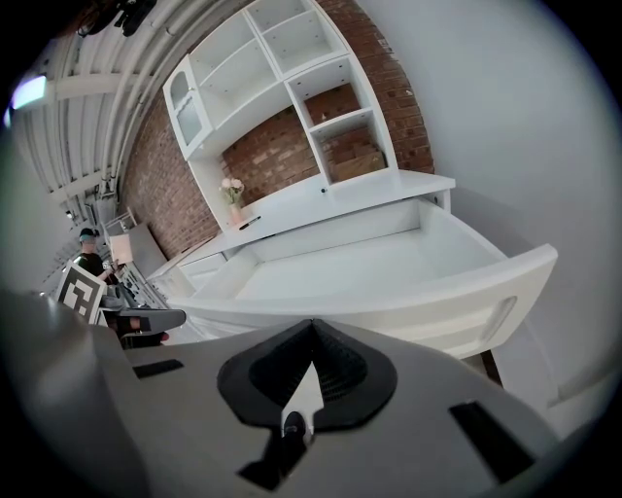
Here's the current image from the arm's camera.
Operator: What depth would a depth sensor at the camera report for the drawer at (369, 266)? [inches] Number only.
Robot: 11.5
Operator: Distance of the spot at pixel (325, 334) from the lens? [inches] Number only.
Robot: 3.4
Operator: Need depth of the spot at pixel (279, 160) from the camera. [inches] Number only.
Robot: 33.5
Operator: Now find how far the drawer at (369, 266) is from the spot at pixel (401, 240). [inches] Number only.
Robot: 4.4
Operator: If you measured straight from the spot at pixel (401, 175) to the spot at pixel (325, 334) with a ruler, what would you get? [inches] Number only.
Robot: 17.5
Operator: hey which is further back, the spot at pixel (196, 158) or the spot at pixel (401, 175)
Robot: spot at pixel (196, 158)
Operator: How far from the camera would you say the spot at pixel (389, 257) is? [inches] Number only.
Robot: 11.4
